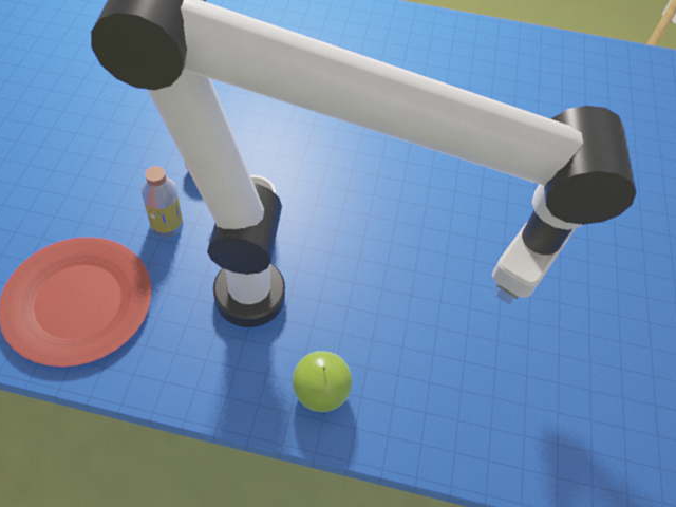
I need the actual distance from the plate at pixel x=74, y=301 to the bottle at pixel x=162, y=203, not the on-screen one. Give it in mm.
Answer:
About 204 mm
Please tell me the depth of the plate at pixel x=74, y=301 as seen from the camera. Give it in mm.
Answer:
About 972 mm
please estimate depth for point x=27, y=290
Give it in mm.
Answer:
About 970 mm
How far is point x=297, y=228 from where the picture was taken? Give it in mm.
Answer:
About 1090 mm
What's the camera's distance to the bottle at pixel x=162, y=203? Give it in mm.
Answer:
About 982 mm
Camera distance of point x=333, y=319? Give it in mm.
Answer:
About 999 mm
What is the distance between the camera and point x=33, y=332? Give it in mm.
Answer:
About 933 mm
